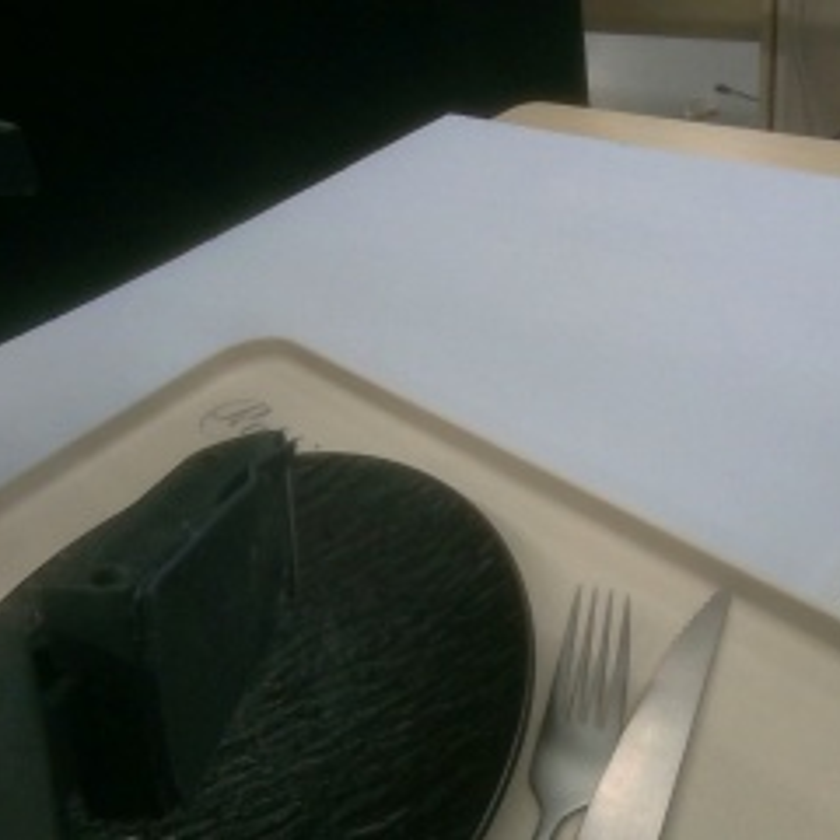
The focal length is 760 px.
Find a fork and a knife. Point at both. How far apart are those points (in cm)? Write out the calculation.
Fork: at (579, 719), depth ≈ 23.1 cm
Knife: at (638, 785), depth ≈ 21.1 cm
Gap in the image plane ≈ 1.8 cm
Depth gap = 23.1 - 21.1 = 2.0 cm
Distance = sqrt(gap in the image plane^2 + depth gap^2) = sqrt(1.8^2 + 2.0^2) = 2.7 cm
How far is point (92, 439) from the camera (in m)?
0.377
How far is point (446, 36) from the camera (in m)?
1.233
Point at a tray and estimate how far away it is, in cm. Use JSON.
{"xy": [824, 754], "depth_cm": 21.1}
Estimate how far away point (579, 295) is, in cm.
42.2
